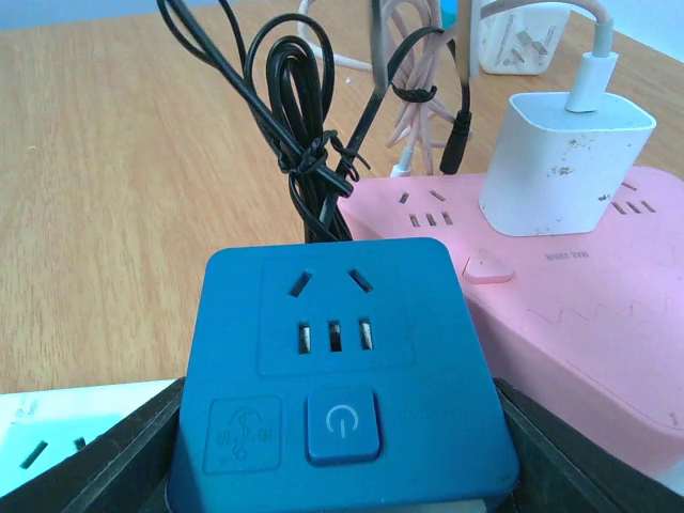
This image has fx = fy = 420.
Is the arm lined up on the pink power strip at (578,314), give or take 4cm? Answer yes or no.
No
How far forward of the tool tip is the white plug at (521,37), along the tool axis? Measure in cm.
The white plug at (521,37) is 30.1cm ahead.
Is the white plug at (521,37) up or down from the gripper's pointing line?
Move up.
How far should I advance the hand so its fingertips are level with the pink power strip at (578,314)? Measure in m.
About 0.036m, forward only.
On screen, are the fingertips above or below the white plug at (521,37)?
In the photo, the fingertips are below the white plug at (521,37).
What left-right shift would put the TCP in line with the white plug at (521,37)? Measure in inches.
Probably 5.5in right.
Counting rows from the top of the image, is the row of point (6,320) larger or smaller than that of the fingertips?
The row number is smaller for point (6,320).
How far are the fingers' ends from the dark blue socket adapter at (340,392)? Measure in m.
0.021m.
